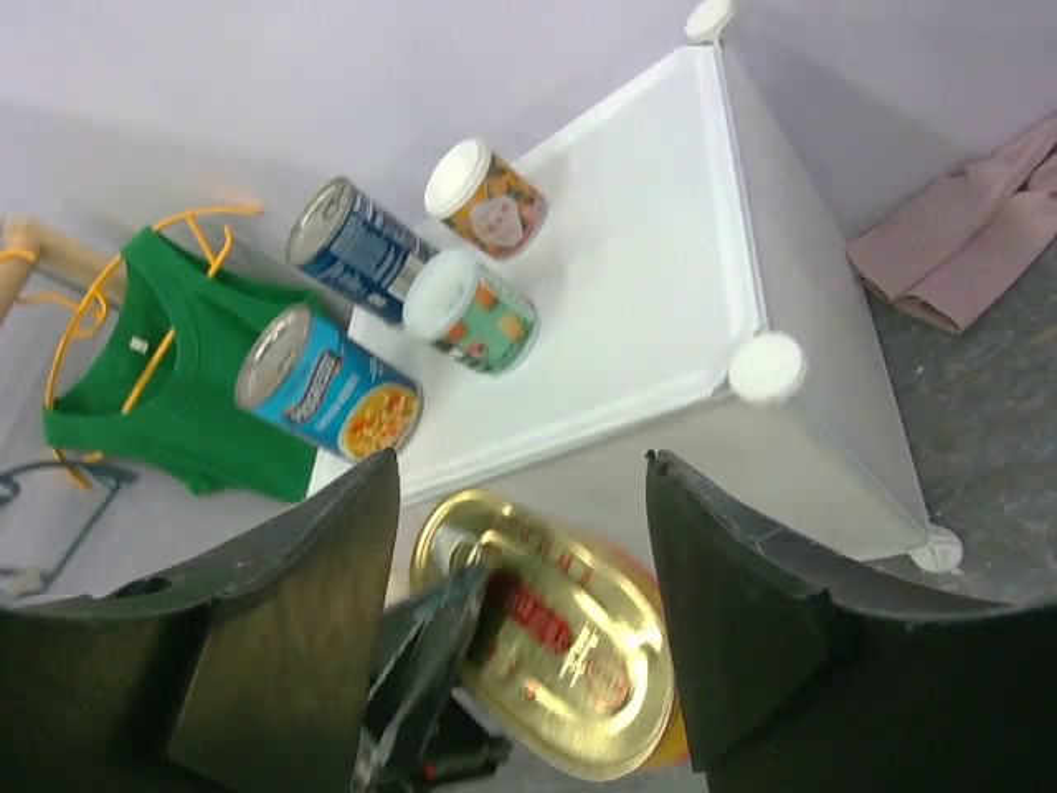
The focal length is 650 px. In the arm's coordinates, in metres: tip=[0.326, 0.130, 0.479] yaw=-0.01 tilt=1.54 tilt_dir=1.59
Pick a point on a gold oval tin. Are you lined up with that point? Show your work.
Gold oval tin: pixel (567, 664)
Spot straight below the gripper: (809, 624)
Gap right in the picture ≈ -0.066 m
Gap up in the picture ≈ -0.015 m
Picture right, in the arm's axes = (cos(yaw), sin(yaw)) = (cos(-0.01), sin(-0.01)) = (1.000, -0.010)
Picture up, in the arm's axes = (-sin(yaw), cos(yaw)) = (0.010, 1.000)
Move = gap right × picture right + gap up × picture up = -0.066 × (1.000, -0.010) + (-0.015) × (0.010, 1.000) = (-0.066, -0.014) m
New position = tip + move = (0.326, 0.130) + (-0.066, -0.014) = (0.260, 0.116) m
Distance to move = √((-0.066)² + (-0.014)²) = 0.067 m
Lined up (within 0.02 m)? 0.067 ≥ 0.02, so no
